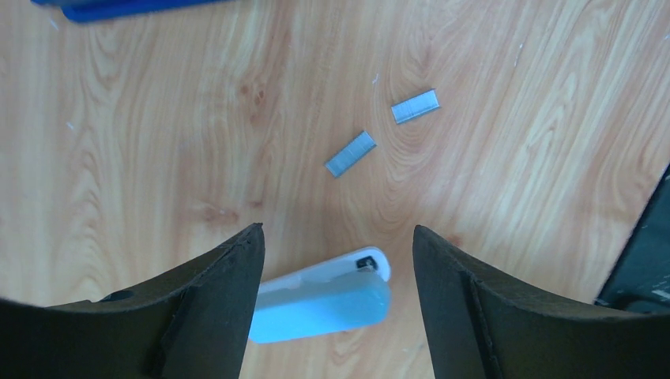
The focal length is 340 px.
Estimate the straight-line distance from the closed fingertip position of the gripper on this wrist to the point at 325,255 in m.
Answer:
0.11

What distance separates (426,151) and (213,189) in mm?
150

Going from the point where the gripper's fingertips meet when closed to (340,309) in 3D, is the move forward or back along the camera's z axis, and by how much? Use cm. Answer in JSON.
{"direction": "forward", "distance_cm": 5.4}

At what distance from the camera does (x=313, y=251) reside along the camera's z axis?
0.25 m

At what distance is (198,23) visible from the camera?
8.39 inches

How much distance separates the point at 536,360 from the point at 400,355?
237 millimetres

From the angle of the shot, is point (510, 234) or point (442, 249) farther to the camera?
point (510, 234)

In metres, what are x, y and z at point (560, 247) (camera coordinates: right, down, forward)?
(0.155, 0.039, 0.239)

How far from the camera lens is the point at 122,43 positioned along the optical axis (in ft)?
0.72

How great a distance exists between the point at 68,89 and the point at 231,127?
114 millimetres

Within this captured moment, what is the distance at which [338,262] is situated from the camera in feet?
0.80

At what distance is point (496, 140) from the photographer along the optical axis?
0.22 meters

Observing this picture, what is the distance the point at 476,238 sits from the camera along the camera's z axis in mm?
241

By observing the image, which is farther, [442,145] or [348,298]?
[442,145]

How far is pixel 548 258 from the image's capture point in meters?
0.24

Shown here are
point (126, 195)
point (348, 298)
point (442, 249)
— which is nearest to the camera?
point (442, 249)

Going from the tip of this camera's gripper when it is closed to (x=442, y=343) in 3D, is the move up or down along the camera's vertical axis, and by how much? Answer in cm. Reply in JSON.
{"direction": "down", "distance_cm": 2.9}

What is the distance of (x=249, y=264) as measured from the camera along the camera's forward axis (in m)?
0.12

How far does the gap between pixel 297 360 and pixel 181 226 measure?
0.466 ft

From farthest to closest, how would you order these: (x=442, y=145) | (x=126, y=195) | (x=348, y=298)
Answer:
1. (x=126, y=195)
2. (x=442, y=145)
3. (x=348, y=298)

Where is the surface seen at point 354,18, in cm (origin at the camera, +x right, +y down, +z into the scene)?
(0.8, -10.6, 20.7)

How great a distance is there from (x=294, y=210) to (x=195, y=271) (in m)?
0.15

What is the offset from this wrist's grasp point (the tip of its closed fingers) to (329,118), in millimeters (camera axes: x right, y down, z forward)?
(-6, -66, 75)

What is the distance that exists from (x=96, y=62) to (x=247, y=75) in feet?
0.33

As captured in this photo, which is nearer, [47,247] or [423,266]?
[423,266]

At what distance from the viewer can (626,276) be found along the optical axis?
0.789 ft

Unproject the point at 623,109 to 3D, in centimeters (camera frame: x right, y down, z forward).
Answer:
(17.8, -5.3, 21.2)
